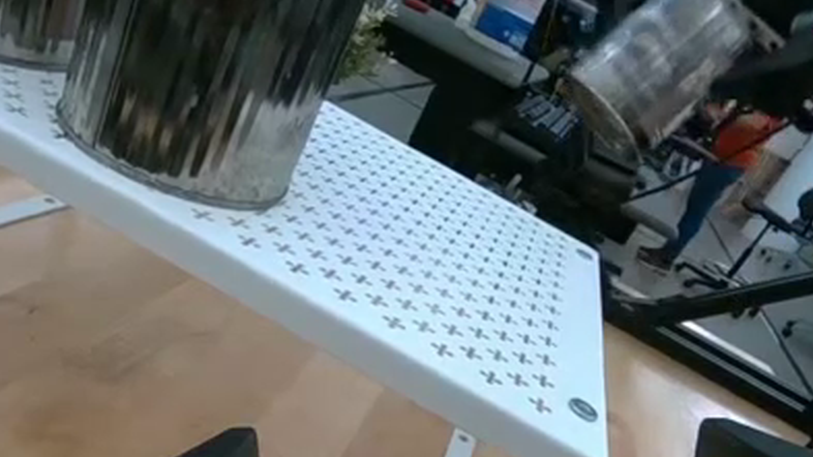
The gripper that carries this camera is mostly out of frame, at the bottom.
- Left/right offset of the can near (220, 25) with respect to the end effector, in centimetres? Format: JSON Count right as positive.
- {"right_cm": -6.2}
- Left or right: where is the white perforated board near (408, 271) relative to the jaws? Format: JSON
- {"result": "left"}
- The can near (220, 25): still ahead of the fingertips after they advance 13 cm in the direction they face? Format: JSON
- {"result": false}
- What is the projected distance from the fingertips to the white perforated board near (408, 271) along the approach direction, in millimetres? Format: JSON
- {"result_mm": 127}
